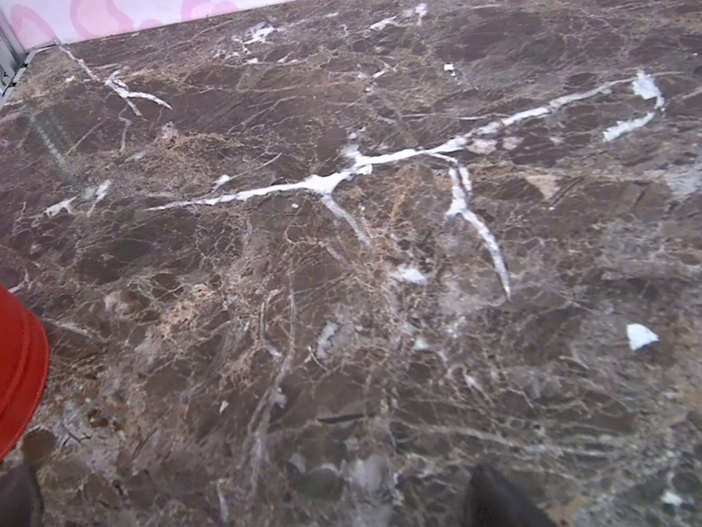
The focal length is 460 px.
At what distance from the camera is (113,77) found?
0.320 metres

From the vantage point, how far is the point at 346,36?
1.061 ft

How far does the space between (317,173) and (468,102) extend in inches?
3.77

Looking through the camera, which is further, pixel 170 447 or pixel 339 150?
pixel 339 150

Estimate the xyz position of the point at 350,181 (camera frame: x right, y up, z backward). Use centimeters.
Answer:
(-0.2, 4.1, -24.7)

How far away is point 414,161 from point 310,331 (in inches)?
4.19

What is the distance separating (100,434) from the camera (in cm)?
17.6

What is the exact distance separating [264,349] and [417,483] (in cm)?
7.3

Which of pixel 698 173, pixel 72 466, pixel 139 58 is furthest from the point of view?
pixel 139 58

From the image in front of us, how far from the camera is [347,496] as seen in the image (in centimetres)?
16.7

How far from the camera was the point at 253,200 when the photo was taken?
0.243 meters

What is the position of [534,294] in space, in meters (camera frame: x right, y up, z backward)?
(0.071, -0.011, -0.207)

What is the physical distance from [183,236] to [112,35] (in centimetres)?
24.6

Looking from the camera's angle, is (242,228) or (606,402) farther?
(242,228)

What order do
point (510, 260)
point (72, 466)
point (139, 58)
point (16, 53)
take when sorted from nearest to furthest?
point (72, 466) < point (510, 260) < point (139, 58) < point (16, 53)

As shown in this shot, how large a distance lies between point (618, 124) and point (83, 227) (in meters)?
0.288

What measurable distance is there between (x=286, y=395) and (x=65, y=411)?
0.097 meters

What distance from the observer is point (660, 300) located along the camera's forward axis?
0.205 metres

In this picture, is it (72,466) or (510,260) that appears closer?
(72,466)

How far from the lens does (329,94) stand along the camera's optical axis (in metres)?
0.289

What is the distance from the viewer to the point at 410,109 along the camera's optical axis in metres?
0.276

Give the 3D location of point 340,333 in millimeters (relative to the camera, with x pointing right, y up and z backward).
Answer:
(-6, -27, -200)

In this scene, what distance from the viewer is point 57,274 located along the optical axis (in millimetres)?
220
